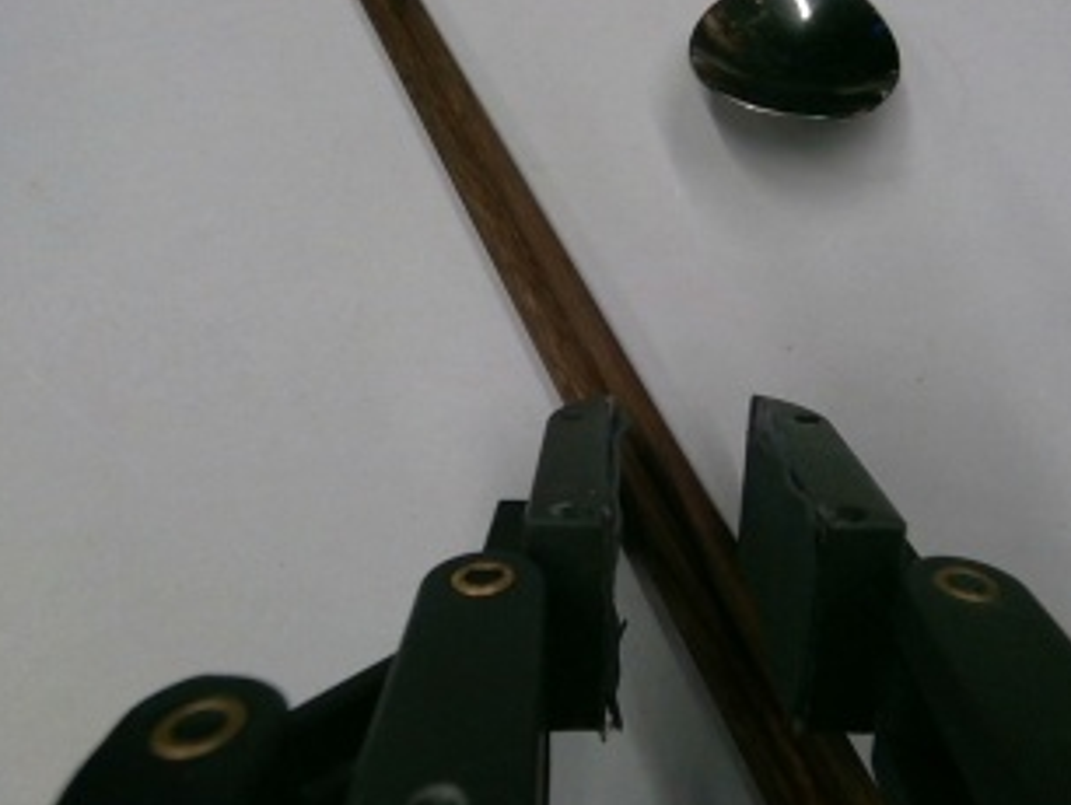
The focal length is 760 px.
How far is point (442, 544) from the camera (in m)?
0.109
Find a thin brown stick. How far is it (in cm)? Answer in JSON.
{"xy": [810, 775], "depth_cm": 8.3}
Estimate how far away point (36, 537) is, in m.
0.110
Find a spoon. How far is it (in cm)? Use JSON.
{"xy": [792, 50], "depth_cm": 12.5}
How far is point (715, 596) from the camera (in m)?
0.091
